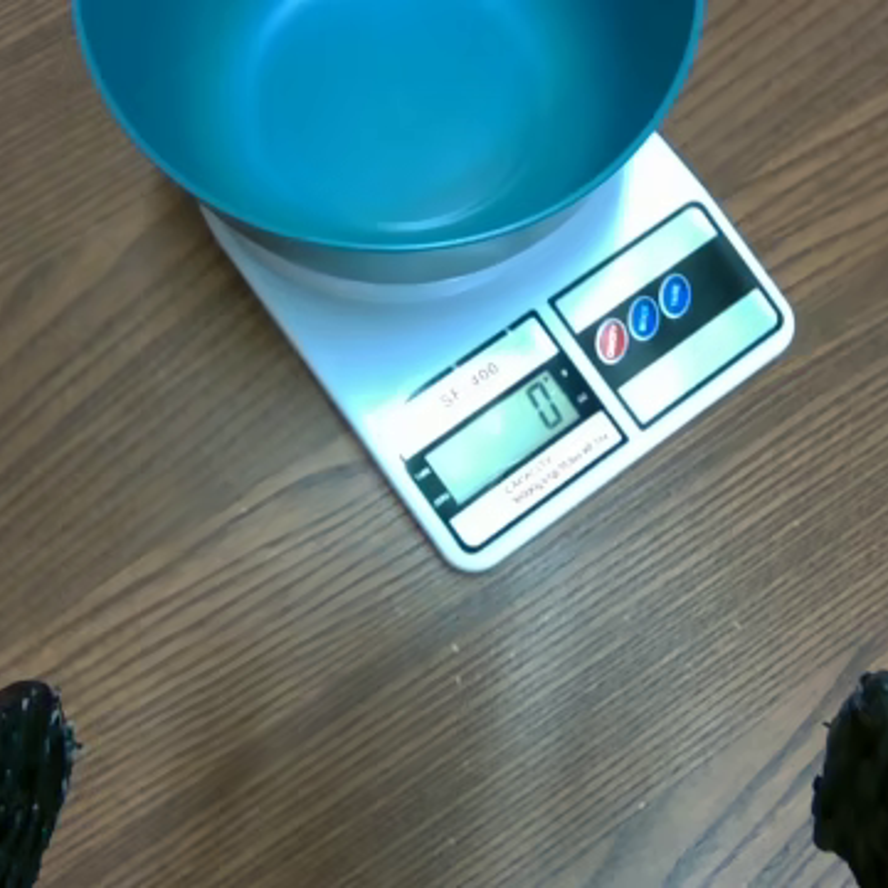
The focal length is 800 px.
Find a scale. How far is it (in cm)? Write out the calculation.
Pixel: (514, 373)
Edge pixels: (334, 401), (677, 156)
Apparent size = sqrt((677 - 334)^2 + (401 - 156)^2) = 422 px
True size: about 15.1 cm
Distance from the camera = focal length * true size / apparent size = 800 * 15.1 / 422 = 28.6 cm
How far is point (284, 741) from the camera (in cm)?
26.6
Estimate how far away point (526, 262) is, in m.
0.28
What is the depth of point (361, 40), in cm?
27.6
